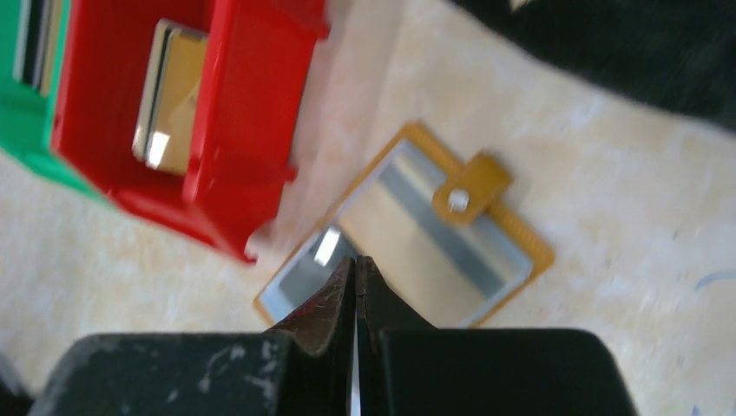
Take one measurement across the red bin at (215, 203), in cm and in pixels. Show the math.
Actual size ≈ 13.2 cm
Opposite edges: (58, 95), (292, 132)
Size in the image = √((292 - 58)² + (132 - 95)²) = 237 px
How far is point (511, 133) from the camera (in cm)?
18.6
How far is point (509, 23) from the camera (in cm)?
16.9
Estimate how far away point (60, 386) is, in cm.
3.2
